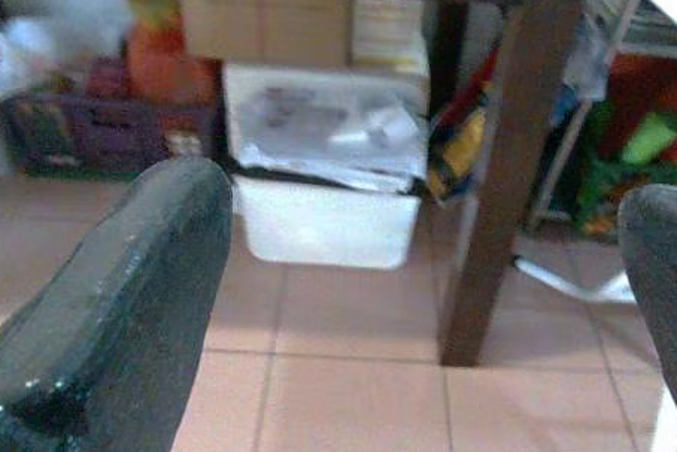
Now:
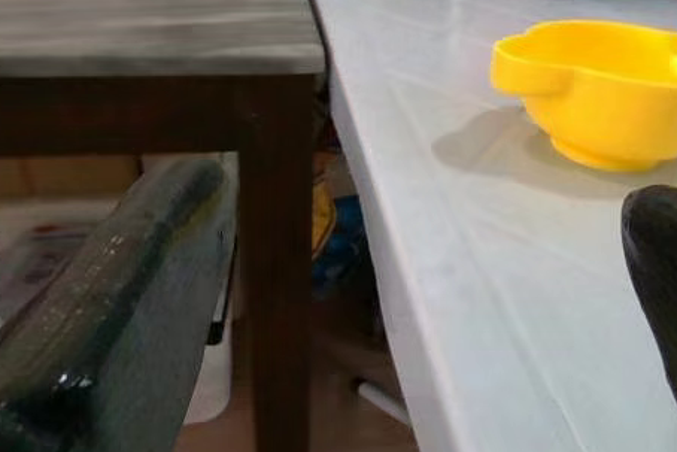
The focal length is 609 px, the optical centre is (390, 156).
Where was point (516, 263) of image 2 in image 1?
out of view
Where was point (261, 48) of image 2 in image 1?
out of view
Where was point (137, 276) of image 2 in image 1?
on the gripper
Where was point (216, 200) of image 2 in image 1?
on the gripper
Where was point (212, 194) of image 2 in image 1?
on the gripper
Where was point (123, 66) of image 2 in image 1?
out of view
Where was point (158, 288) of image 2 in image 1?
on the gripper
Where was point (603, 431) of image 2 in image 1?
out of view
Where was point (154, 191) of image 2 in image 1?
on the gripper
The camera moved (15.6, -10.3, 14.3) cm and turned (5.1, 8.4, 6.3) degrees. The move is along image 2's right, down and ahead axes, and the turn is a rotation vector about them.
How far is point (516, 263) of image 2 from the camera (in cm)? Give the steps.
In image 1: out of view, so can't triangulate
Depth: about 23.7 cm
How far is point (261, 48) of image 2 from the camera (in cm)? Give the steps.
In image 1: out of view, so can't triangulate
Depth: about 43.9 cm
